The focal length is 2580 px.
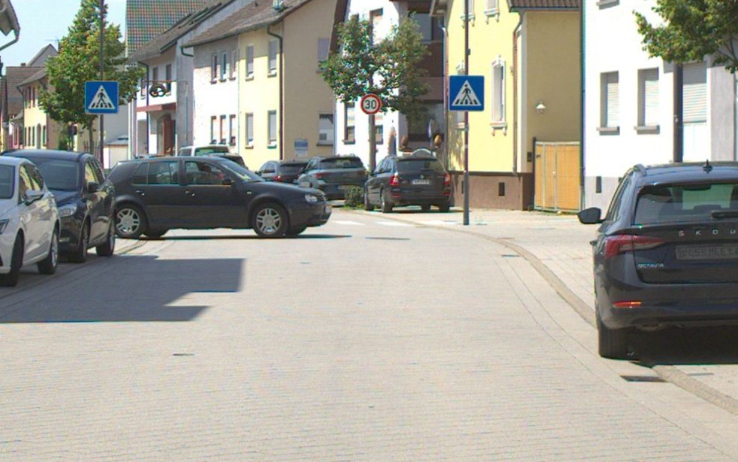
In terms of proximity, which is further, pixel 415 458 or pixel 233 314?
pixel 233 314

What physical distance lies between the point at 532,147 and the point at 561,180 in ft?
5.26

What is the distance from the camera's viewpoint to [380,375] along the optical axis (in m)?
17.8

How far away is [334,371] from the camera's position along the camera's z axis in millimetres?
17817

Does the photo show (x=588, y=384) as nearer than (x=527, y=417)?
No

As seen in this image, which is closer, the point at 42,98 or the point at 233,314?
the point at 233,314

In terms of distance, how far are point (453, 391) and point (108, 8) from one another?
50339mm

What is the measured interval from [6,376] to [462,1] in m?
56.2

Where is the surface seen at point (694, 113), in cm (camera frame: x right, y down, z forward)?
(675, -242, 5364)

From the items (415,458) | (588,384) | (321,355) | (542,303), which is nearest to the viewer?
(415,458)

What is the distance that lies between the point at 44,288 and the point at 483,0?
43920 mm

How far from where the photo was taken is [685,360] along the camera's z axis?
1946 cm

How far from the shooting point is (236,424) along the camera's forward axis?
555 inches

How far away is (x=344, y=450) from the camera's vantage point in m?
13.0

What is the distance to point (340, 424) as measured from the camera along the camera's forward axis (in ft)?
46.4

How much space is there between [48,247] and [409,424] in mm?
15742

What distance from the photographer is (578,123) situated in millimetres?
66033

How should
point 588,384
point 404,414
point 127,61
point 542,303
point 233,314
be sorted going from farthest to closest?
point 127,61, point 542,303, point 233,314, point 588,384, point 404,414

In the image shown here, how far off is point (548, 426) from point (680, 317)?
4.65 m

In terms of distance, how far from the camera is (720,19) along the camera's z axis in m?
41.5

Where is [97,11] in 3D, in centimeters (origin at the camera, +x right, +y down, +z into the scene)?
(-701, -561, 6617)

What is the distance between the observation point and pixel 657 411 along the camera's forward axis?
15.7m

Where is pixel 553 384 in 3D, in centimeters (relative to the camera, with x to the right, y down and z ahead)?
(124, 102, 1745)
